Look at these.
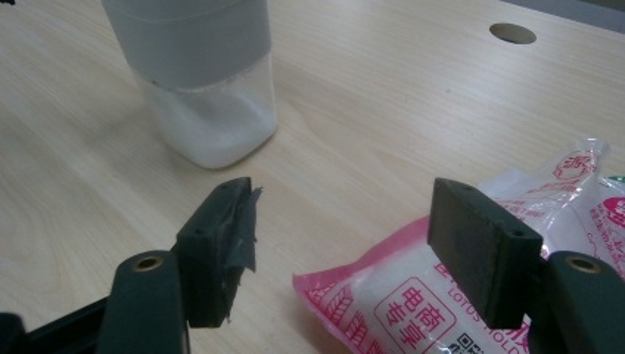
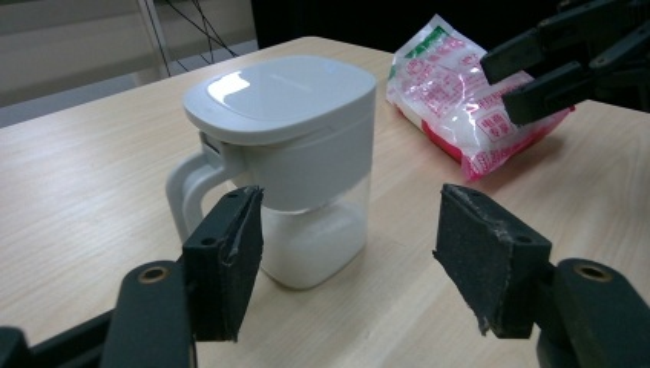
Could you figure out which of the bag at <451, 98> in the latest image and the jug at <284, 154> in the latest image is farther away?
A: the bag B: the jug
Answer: A
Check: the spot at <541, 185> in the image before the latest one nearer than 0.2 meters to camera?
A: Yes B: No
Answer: A
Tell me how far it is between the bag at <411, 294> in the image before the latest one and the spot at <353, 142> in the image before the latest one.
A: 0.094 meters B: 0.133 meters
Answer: B
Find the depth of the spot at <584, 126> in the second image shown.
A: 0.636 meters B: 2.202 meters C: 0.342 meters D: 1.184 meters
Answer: C
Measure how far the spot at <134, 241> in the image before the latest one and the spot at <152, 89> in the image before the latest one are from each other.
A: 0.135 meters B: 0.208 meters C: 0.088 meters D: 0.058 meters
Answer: C
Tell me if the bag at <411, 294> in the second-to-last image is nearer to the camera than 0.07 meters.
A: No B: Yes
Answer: A
